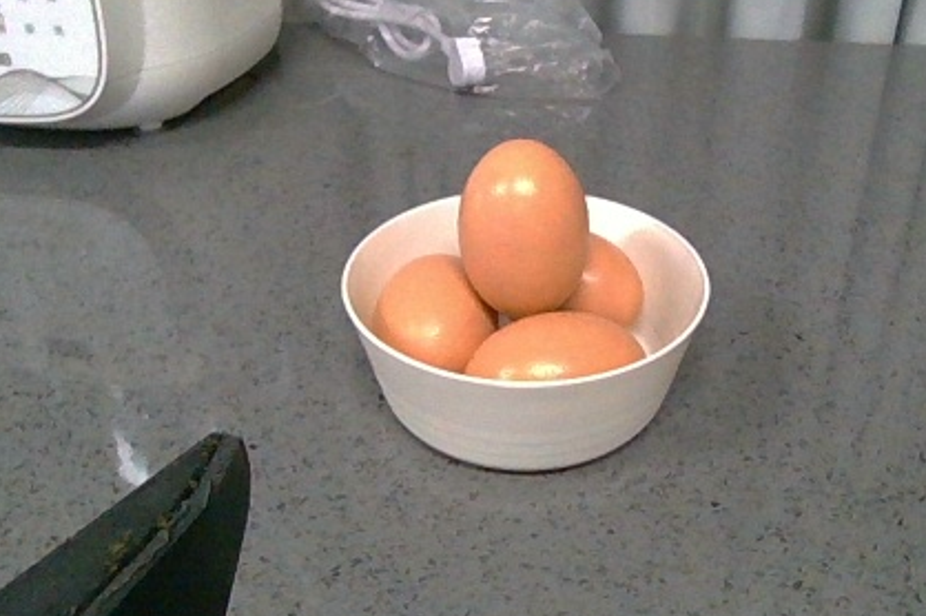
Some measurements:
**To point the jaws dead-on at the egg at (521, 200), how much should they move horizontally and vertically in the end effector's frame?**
Left 8mm and down 48mm

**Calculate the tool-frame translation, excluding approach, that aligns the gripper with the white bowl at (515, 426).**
Left 10mm and down 96mm

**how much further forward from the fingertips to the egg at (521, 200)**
167mm

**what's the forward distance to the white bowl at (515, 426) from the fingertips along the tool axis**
120mm

